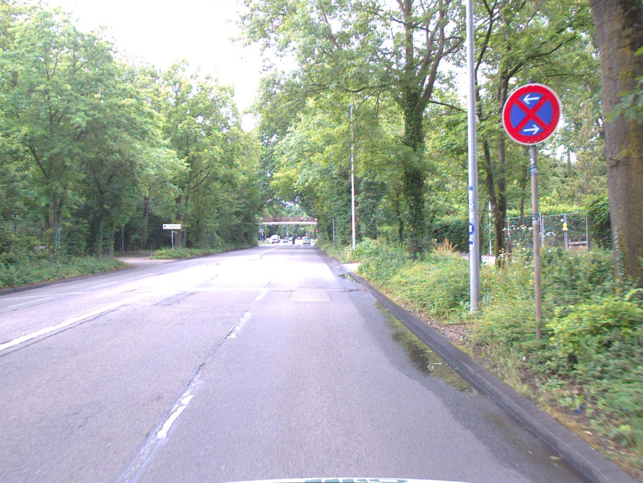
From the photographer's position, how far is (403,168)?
745 inches

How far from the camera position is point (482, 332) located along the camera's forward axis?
856cm

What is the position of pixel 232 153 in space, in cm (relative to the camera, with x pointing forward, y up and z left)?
(5832, 750, 801)

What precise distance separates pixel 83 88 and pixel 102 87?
1813 millimetres

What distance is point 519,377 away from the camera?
20.5ft

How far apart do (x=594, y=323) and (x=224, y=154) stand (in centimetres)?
5464

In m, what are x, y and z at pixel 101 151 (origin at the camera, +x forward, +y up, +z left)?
(32.99, 4.36, 11.21)

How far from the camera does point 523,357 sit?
6.99 m

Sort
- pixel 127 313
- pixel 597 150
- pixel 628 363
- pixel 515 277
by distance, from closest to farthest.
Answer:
pixel 628 363, pixel 515 277, pixel 127 313, pixel 597 150

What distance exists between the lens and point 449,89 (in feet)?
79.7

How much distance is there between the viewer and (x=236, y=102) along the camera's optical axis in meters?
62.8

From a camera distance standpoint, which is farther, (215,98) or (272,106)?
(215,98)

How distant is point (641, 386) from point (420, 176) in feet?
51.7

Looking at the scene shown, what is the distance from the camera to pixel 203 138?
55.2 m

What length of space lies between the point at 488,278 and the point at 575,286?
10.6 feet

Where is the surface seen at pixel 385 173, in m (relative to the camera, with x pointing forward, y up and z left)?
(18.70, 1.88, -1.84)

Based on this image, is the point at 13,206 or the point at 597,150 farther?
the point at 597,150

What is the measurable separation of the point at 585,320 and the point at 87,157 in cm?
2598

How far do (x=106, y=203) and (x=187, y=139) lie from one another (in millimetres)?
25397

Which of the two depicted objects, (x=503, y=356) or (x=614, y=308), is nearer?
(x=614, y=308)

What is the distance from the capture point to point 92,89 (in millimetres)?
28562

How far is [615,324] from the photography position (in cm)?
586

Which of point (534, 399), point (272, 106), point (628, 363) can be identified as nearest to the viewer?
point (628, 363)
